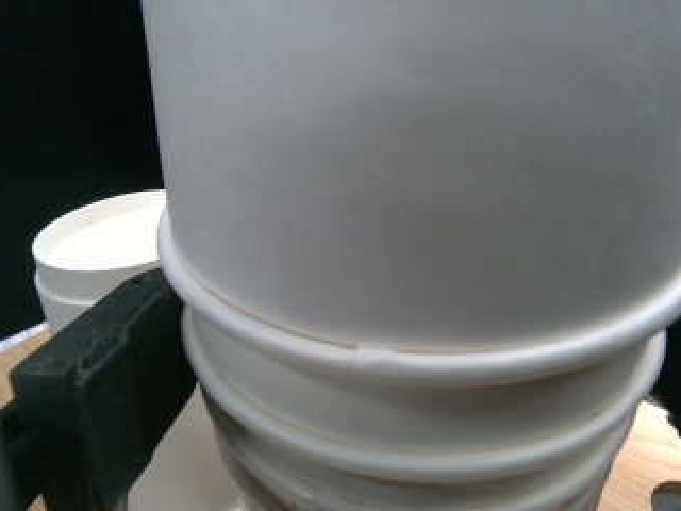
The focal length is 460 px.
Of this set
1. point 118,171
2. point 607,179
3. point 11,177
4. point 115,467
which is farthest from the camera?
point 118,171

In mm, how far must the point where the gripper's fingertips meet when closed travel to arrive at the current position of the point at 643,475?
321

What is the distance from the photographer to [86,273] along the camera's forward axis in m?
0.134

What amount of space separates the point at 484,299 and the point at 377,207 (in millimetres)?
15

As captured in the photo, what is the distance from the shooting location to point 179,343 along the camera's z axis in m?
0.084

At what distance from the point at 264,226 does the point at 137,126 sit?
4.094ft

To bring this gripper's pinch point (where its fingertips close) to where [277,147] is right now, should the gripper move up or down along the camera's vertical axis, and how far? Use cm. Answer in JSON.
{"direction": "up", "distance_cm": 1.7}

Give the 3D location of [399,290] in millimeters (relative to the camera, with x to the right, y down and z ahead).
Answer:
(6, 4, 48)

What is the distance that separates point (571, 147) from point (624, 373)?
0.036 meters

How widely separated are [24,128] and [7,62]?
128 mm

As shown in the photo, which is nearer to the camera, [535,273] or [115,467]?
[535,273]

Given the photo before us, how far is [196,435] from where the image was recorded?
169 millimetres

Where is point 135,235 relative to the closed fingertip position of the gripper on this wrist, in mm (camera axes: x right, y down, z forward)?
(-82, -13, 41)

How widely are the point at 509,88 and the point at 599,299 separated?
0.089ft

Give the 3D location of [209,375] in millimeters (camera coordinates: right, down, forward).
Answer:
(-19, 18, 69)

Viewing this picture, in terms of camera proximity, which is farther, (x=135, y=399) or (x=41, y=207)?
(x=41, y=207)

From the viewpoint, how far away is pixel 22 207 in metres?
1.051

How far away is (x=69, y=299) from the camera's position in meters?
0.137

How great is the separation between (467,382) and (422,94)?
3.0 centimetres

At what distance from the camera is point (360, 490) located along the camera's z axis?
0.197 feet

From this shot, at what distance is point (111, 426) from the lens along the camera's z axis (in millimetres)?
67

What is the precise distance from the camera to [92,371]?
0.064 meters

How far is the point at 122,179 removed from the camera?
1.175 m

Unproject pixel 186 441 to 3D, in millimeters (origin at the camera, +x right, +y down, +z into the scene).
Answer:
(-55, 67, 169)

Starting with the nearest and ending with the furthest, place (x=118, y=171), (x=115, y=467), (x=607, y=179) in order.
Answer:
1. (x=607, y=179)
2. (x=115, y=467)
3. (x=118, y=171)

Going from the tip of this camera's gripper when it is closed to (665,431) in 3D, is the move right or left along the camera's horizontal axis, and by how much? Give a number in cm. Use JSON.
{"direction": "right", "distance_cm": 23.6}

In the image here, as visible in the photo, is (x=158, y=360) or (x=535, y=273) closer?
(x=535, y=273)
